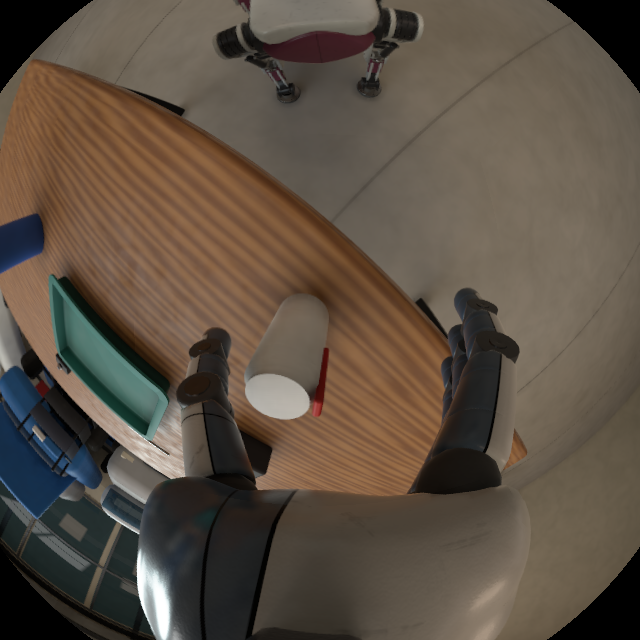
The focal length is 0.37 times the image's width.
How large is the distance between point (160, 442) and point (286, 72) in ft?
4.33

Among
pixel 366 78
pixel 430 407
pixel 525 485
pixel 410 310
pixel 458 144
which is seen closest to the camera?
pixel 410 310

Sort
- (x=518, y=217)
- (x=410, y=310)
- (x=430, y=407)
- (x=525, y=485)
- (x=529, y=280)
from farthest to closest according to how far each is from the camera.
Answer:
(x=525, y=485) > (x=529, y=280) > (x=518, y=217) > (x=430, y=407) > (x=410, y=310)

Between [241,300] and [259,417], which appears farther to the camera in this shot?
[259,417]

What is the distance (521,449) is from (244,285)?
1.857ft

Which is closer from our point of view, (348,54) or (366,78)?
(348,54)

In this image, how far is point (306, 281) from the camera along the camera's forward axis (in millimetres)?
189

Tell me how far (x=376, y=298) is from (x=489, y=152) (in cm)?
108.3

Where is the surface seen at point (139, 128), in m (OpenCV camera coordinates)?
(-0.172, -0.183, 0.124)

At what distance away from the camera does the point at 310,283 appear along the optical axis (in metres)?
0.19

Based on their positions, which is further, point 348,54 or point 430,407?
point 348,54

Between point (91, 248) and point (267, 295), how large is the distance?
25.1 centimetres

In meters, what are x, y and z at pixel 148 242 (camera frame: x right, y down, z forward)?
(-0.169, -0.076, 0.181)

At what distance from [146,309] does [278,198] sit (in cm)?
19.4

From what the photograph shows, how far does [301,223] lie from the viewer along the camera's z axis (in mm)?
167

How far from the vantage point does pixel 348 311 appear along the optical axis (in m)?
0.20

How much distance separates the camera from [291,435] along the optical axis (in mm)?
293

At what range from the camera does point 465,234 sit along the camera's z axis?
84.8 cm

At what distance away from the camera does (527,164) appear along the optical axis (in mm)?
621

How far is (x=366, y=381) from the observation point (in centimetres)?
23.3

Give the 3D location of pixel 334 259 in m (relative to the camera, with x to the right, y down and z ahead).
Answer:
(0.011, -0.047, 0.178)

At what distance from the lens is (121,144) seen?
130 millimetres

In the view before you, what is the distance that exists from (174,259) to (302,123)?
2.914ft
